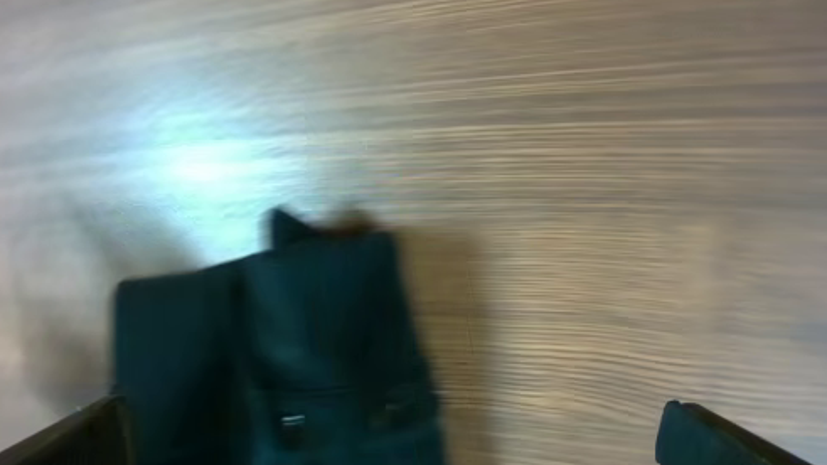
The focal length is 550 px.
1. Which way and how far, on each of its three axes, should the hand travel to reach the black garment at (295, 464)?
left by 56 millimetres, down by 147 millimetres and forward by 123 millimetres
